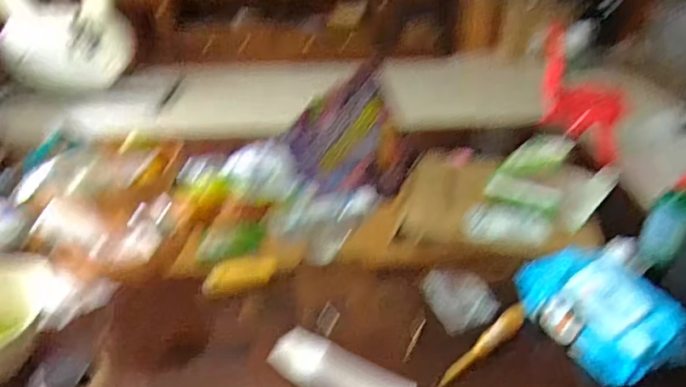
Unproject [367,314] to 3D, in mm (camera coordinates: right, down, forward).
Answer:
(47, 232, 985)

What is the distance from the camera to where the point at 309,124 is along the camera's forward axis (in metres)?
0.978

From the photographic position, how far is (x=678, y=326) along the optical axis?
2.165 ft

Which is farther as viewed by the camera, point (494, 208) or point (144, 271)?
point (494, 208)

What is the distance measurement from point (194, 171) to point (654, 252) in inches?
34.23

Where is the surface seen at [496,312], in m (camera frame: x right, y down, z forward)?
(0.228, 0.176, 0.759)

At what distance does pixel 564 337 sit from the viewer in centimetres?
70.0

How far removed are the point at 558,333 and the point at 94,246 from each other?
729 mm

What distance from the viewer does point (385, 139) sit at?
1.025 metres

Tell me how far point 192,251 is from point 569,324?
60.8 cm

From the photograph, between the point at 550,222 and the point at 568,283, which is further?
the point at 550,222

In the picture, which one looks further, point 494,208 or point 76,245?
point 494,208

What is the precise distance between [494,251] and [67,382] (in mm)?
665

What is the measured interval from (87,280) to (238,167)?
1.209 feet

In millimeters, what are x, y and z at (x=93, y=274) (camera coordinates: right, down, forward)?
(-397, 128, 813)

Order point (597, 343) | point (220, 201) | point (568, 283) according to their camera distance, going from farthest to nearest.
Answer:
point (220, 201), point (568, 283), point (597, 343)

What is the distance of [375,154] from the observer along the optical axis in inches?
40.27

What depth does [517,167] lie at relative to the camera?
3.274 ft

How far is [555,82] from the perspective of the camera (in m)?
2.057

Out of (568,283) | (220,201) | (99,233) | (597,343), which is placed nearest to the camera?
(597,343)

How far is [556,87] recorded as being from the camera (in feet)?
6.760

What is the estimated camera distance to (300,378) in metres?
0.670

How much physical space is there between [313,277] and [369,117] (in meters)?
0.349
